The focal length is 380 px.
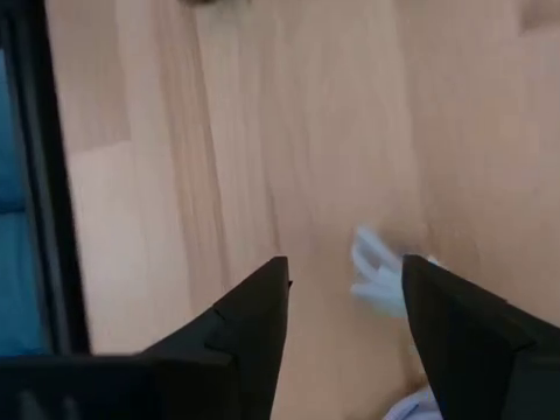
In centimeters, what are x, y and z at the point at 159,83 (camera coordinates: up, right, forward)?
(6.2, -5.8, 19.0)

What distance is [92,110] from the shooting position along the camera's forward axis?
8.02 inches

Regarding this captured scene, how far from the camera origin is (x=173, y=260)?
19.0 centimetres

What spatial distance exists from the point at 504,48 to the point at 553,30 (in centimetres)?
1.8

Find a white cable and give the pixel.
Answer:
(380, 280)

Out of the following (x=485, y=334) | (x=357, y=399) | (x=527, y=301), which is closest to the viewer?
(x=485, y=334)

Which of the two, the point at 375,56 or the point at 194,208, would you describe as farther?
the point at 194,208

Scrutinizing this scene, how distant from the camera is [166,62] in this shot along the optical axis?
18.8 centimetres

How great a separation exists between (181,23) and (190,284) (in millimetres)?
125

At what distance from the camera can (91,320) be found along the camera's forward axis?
0.208 metres

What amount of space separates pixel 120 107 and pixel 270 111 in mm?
81

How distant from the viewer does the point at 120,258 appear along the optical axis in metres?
0.200

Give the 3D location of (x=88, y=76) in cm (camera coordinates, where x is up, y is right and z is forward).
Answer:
(6.9, -9.9, 20.4)

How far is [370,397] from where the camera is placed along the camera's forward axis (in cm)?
15.9

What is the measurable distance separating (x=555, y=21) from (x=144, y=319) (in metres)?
0.223

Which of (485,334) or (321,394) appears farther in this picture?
(321,394)

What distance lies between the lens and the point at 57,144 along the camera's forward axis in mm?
212

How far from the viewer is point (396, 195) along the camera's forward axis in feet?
0.503
